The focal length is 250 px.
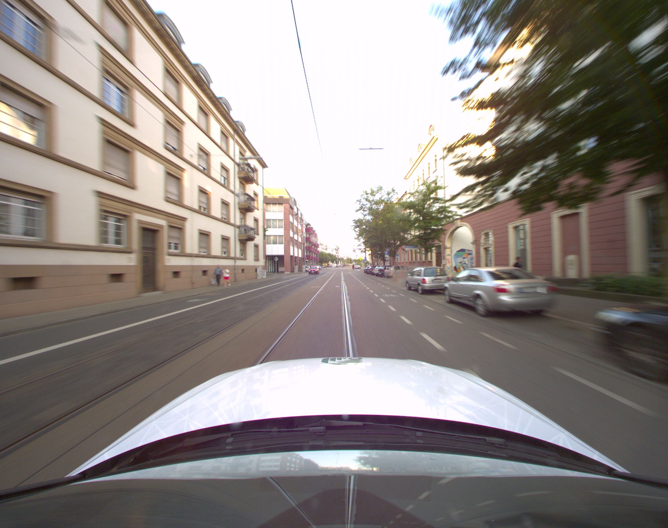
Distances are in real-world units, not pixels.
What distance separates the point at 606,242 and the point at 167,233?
2175cm

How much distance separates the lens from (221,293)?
1553 centimetres

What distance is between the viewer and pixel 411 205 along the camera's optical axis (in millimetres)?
16976

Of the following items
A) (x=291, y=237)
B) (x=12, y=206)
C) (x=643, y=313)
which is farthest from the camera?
(x=291, y=237)

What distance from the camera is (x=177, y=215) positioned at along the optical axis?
52.6ft

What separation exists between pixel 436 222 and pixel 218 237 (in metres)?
17.3

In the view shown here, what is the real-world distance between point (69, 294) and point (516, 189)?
16.0 m

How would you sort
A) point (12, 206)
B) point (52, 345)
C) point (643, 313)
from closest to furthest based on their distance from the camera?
1. point (643, 313)
2. point (52, 345)
3. point (12, 206)

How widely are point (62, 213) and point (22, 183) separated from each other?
1374 millimetres

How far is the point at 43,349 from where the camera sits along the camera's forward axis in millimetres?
4922

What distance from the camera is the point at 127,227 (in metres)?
12.3

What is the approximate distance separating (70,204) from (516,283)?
15558mm

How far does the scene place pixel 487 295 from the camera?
7.03 meters

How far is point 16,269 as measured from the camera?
8.02 meters

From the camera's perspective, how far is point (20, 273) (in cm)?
811

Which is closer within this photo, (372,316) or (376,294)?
(372,316)

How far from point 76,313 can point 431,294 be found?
14511 mm

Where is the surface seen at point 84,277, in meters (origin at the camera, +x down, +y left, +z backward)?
(0.61, 10.30, -10.13)

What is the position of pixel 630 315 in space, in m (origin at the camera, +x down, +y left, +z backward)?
(0.71, -4.01, -3.43)

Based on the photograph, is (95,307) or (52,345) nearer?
(52,345)

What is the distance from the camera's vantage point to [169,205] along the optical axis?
15291 millimetres

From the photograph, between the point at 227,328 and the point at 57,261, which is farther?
the point at 57,261

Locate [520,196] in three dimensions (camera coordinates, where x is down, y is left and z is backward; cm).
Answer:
(-193, -541, -745)
